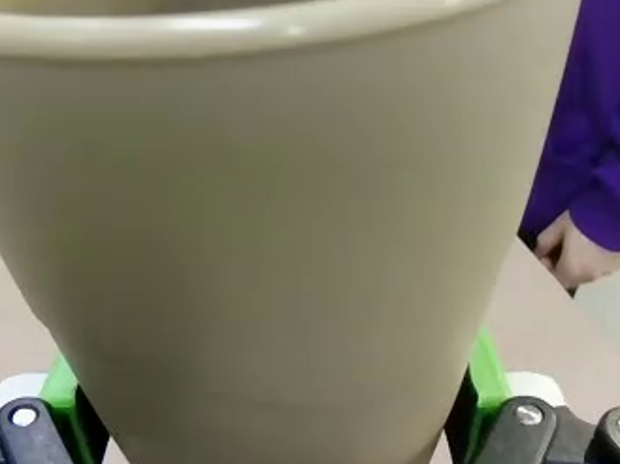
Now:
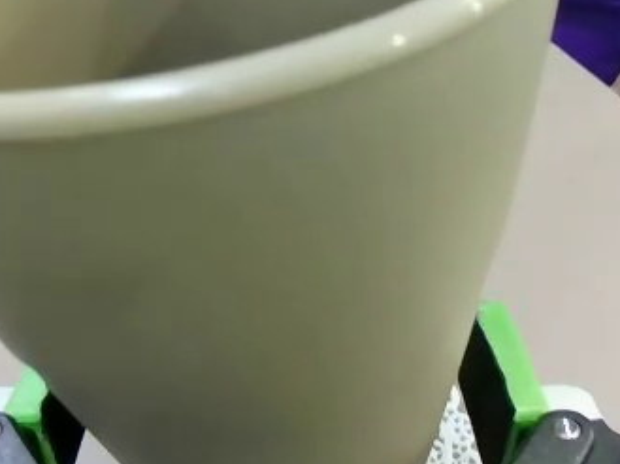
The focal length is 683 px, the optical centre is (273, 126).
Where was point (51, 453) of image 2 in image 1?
on the gripper
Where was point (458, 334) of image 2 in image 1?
on the gripper
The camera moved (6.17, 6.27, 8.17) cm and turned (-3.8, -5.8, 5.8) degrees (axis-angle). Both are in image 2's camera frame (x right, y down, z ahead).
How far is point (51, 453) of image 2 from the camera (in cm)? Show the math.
In image 1: it moves with the camera, so can't triangulate
Depth by eye ≈ 9.8 cm
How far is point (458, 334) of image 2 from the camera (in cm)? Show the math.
In image 1: it moves with the camera, so can't triangulate
Depth by eye ≈ 8.3 cm
